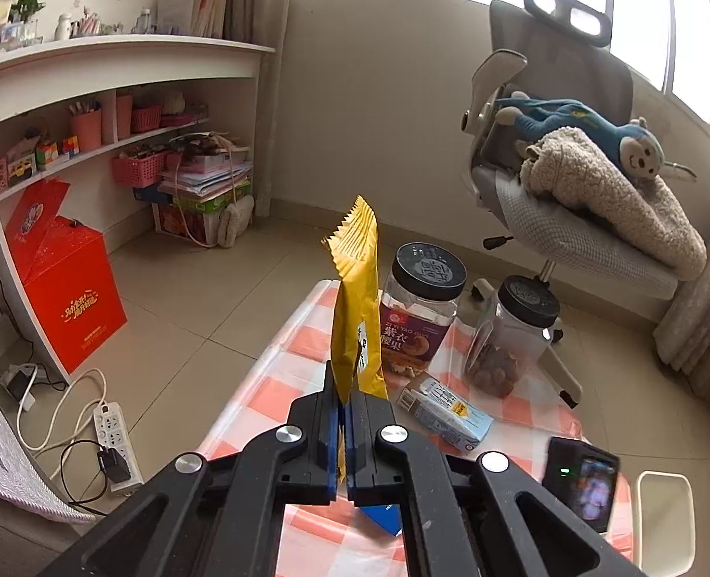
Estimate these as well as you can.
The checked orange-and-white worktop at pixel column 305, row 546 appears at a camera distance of 24 cm.
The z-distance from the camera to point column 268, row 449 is 7 cm.
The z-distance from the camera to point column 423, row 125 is 105 cm.
